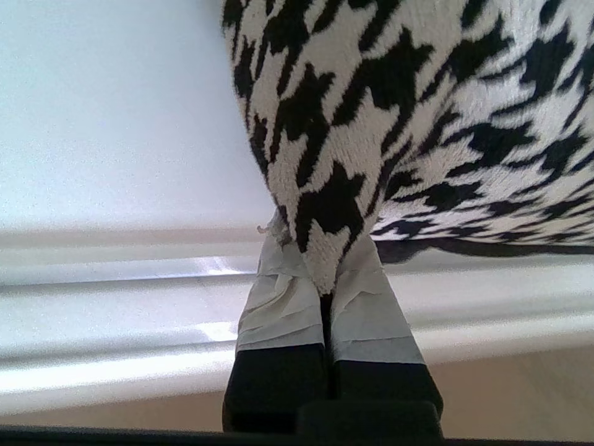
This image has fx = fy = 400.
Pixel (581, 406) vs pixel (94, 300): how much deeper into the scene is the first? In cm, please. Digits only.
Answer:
22
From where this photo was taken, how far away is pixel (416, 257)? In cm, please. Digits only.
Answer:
29
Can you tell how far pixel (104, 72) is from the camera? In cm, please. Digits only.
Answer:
21
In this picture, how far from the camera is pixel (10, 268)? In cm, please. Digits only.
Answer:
21
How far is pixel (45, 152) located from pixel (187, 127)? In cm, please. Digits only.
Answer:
8
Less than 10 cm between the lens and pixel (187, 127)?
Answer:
No
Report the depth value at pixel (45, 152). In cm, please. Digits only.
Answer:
21
